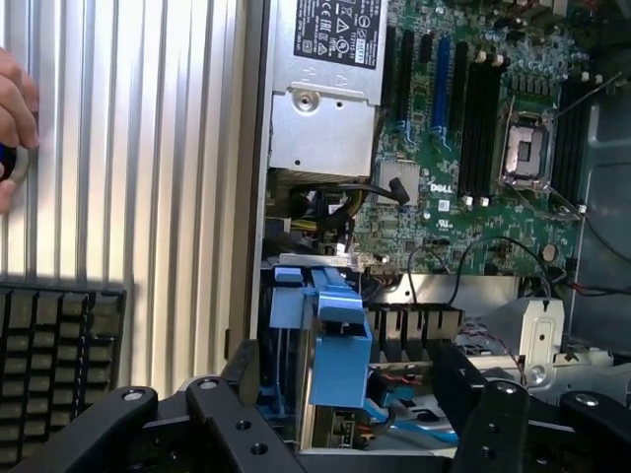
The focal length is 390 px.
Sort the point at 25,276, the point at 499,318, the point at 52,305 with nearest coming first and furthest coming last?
1. the point at 52,305
2. the point at 25,276
3. the point at 499,318

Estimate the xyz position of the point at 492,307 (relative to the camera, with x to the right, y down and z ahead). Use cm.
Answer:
(21.4, 8.1, 46.4)

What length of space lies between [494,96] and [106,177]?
407 mm

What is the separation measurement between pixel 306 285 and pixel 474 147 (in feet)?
0.919

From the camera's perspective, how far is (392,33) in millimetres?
384

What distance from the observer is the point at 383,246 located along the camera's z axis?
411 millimetres

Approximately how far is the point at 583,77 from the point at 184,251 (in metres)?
0.473

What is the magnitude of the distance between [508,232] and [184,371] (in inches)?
15.32

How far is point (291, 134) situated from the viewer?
8.93 inches

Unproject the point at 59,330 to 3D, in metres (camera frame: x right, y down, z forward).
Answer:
(-0.220, 0.077, 0.331)

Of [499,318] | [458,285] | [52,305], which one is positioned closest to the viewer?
[52,305]

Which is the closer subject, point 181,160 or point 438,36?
point 181,160

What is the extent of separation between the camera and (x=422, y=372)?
13.49 inches

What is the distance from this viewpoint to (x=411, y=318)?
0.342 meters

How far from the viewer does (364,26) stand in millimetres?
230

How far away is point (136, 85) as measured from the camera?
35.9 centimetres

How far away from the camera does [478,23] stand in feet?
1.348

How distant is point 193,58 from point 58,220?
19.7 cm

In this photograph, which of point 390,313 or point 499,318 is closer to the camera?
point 390,313

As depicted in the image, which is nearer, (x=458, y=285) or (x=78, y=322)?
(x=78, y=322)

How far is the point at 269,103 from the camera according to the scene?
0.716 ft

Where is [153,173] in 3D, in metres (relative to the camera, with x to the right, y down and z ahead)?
(-0.155, -0.064, 0.370)

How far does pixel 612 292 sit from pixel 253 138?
421 mm
